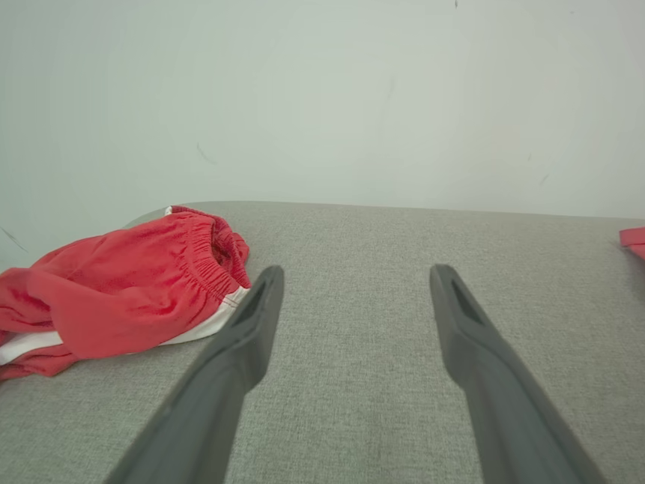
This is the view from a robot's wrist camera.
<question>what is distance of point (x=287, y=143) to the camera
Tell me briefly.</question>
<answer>About 0.639 m.</answer>
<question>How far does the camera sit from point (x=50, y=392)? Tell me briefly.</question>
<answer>0.238 m.</answer>
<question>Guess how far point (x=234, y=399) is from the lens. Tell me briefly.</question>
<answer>Looks like 0.077 m.</answer>
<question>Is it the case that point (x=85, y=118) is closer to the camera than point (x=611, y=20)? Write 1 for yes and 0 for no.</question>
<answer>0</answer>
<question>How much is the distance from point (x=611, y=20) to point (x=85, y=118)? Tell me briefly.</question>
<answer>Approximately 0.856 m.</answer>
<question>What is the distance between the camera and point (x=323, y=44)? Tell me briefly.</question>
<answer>About 0.566 m.</answer>
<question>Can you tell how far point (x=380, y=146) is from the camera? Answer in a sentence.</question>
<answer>Its depth is about 0.618 m.</answer>
